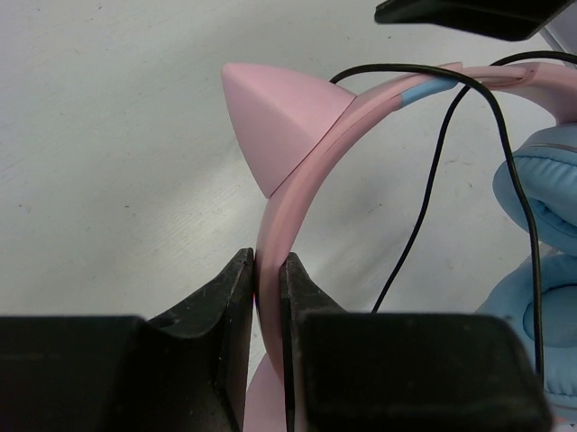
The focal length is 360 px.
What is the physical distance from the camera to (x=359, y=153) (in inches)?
14.91

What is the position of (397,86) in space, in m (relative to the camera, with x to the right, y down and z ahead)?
(0.039, -0.045, 0.120)

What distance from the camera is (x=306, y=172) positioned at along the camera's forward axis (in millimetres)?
121

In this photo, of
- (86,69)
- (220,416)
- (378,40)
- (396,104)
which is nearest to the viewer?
(220,416)

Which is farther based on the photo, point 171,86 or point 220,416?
point 171,86

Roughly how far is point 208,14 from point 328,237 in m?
0.27

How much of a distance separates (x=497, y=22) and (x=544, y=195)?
0.308 feet

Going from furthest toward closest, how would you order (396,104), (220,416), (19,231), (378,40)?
1. (378,40)
2. (19,231)
3. (396,104)
4. (220,416)

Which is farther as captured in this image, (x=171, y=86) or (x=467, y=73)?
(x=171, y=86)

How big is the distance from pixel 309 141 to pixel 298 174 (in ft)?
0.04

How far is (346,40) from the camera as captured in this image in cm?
39.7

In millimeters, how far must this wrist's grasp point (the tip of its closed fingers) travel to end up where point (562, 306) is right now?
148

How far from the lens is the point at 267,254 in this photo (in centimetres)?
12.7

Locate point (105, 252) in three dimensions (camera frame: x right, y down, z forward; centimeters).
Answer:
(-15.8, 3.0, 31.5)

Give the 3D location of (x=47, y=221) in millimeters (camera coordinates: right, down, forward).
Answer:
(-207, 2, 310)

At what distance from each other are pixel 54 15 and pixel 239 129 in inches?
13.04

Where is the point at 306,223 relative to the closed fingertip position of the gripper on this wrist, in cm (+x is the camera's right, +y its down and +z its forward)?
(3.0, -1.2, 20.6)

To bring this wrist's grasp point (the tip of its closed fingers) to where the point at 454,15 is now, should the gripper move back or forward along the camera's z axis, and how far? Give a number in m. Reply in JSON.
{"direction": "forward", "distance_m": 0.030}

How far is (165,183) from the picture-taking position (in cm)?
33.5

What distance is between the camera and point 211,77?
359 mm

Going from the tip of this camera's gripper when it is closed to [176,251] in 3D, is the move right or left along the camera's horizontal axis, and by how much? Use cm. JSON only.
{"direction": "left", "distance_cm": 9.2}

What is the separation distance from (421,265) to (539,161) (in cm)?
24.2

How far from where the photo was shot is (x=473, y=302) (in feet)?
1.24

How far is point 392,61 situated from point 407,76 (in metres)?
0.32

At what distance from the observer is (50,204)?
1.024 ft

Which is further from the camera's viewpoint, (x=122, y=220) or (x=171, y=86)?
(x=171, y=86)

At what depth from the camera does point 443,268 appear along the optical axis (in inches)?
14.88
